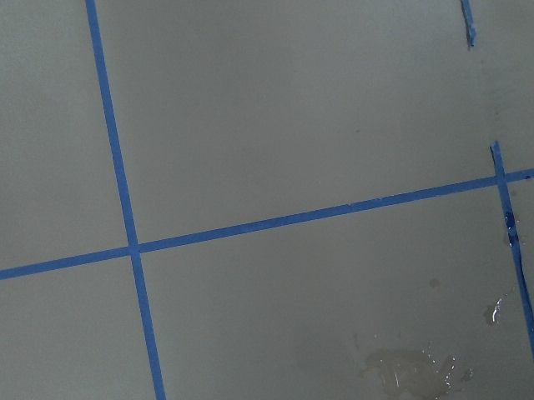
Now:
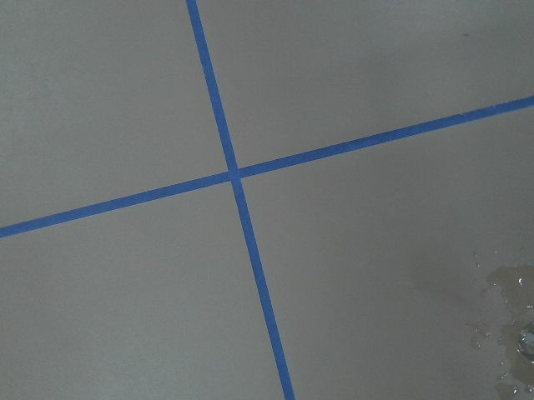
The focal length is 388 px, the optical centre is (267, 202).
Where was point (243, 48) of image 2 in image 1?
[150, 132]
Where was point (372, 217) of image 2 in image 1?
[261, 297]
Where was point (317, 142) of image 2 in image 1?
[214, 223]
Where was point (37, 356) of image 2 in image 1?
out of view
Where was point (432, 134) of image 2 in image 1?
[321, 222]
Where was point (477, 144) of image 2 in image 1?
[363, 233]
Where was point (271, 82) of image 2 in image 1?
[174, 164]
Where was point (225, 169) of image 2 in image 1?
[125, 244]
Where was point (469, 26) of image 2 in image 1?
[361, 124]
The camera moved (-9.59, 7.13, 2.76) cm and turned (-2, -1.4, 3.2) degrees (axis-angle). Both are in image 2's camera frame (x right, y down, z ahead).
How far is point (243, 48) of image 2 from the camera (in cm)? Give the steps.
In image 1: (150, 132)
Lens distortion: small
Without the rotation = (150, 132) rotated by (2, 1.4, -3.2) degrees = (155, 125)
Parallax in x = 155 - 243 = -88 px
Pixels from centre = 155 - 267 = -112 px
Depth = (focal length × move right - pixels from centre × move ahead) / parallax = (388 × (-9.59) - (-112) × 2.76) / (-88) = (-3720.92 - (-309.12)) / (-88) = -3411.8 / (-88) = 38.8 cm
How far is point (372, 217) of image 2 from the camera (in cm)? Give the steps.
In image 1: (261, 297)
Lens distortion: small
Without the rotation = (261, 297) rotated by (2, 1.4, -3.2) degrees = (275, 283)
Parallax in x = 275 - 372 = -97 px
Pixels from centre = 275 - 267 = 8 px
Depth = (focal length × move right - pixels from centre × move ahead) / parallax = (388 × (-9.59) - 8 × 2.76) / (-97) = (-3720.92 - 22.08) / (-97) = -3743 / (-97) = 38.6 cm
